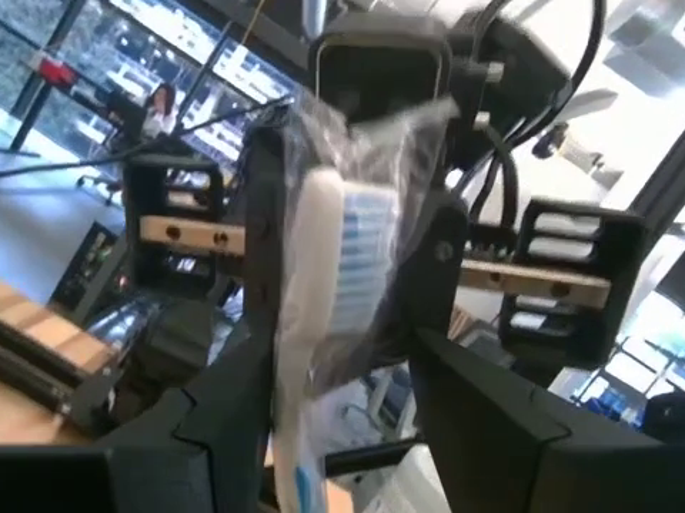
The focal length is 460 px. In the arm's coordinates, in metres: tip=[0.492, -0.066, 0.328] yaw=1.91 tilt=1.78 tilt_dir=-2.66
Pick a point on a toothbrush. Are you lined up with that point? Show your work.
Toothbrush: at (338, 250)
Spot straight below the gripper: below the image
Offset right in the image ≈ -0.017 m
Offset up in the image ≈ -0.030 m, ignoring height (the point only appears above the landing spot because of the viewpoint)
Image right, in the arm's axes = (cos(yaw), sin(yaw)) = (cos(1.91), sin(1.91)) = (-0.333, 0.943)
Image up, in the arm's axes = (-sin(yaw), cos(yaw)) = (-0.943, -0.333)
Move = offset right * image right + offset up * image up = -0.017 * (-0.333, 0.943) + (-0.030) * (-0.943, -0.333) = (0.034, -0.006) m
Target = tip + move = (0.492, -0.066) + (0.034, -0.006) = (0.526, -0.072) m
Distance to move = sqrt(0.034^2 + (-0.006)^2) = 0.035 m
Lined up (within 0.02 m)? 0.035 >= 0.02, so no
